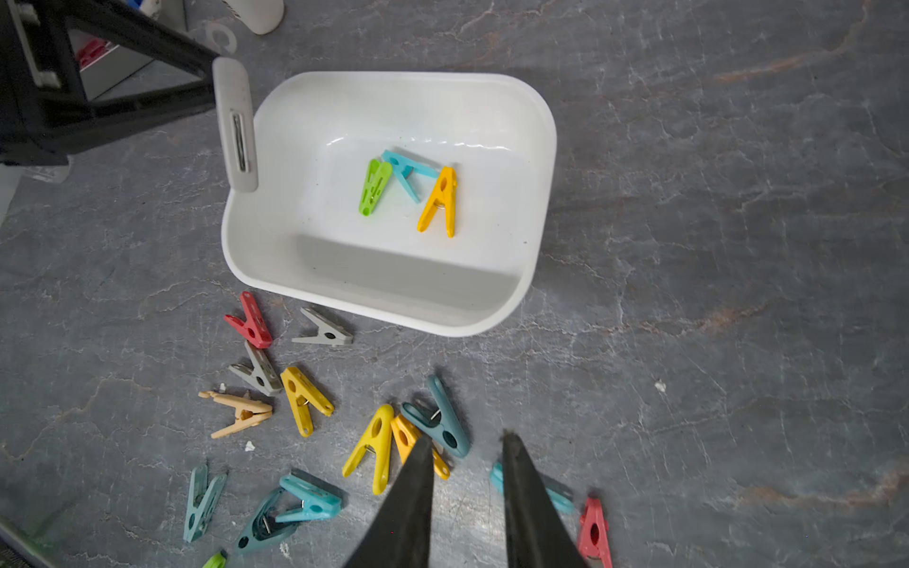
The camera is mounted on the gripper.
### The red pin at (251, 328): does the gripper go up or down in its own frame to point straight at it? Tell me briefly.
Go down.

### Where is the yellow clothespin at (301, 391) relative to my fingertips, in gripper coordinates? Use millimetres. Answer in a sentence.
Shift 137 millimeters to the left, 115 millimeters down and 139 millimeters forward.

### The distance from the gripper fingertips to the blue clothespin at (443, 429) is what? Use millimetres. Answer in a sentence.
The Euclidean distance from the gripper fingertips to the blue clothespin at (443, 429) is 148 millimeters.

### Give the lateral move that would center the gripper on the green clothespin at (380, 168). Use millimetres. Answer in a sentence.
The off-center distance of the green clothespin at (380, 168) from the gripper centerline is 73 millimeters to the left.

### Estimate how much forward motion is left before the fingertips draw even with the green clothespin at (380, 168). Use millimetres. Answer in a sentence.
The axial distance from the jaws to the green clothespin at (380, 168) is 228 millimeters.

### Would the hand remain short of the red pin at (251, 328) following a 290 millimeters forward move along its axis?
no

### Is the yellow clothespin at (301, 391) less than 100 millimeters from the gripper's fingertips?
no

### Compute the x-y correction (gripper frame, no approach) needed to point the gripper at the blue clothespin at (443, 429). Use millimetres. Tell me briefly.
Move 14 millimeters to the left and 109 millimeters down.

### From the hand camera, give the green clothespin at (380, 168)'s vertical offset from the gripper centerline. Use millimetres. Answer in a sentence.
Viewed through the wrist-mounted camera, the green clothespin at (380, 168) is displaced vertically from the gripper's boresight by 41 millimeters up.

